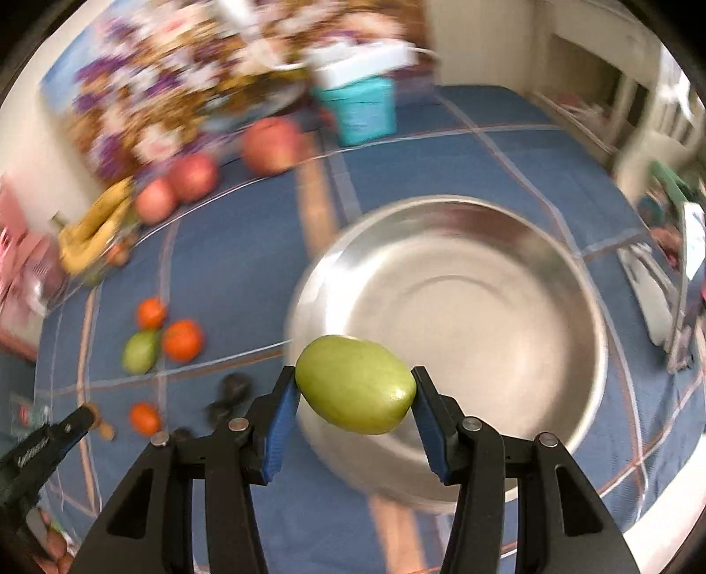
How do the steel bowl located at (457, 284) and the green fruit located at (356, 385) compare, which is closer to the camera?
The green fruit is closer.
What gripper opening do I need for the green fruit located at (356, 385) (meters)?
The green fruit located at (356, 385): about 0.047 m.
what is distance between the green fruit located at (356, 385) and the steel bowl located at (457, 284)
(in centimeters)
That's roughly 15.1 cm.
